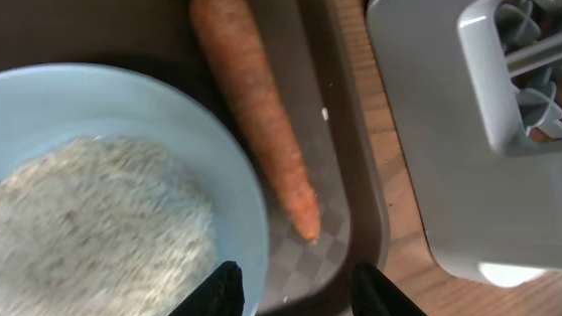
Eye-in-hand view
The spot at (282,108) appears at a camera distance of 5.9 in.
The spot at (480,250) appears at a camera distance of 6.1 in.
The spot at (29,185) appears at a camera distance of 5.2 in.
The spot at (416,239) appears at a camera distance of 7.4 in.
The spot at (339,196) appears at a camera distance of 6.9 in.
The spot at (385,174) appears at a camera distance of 7.4 in.
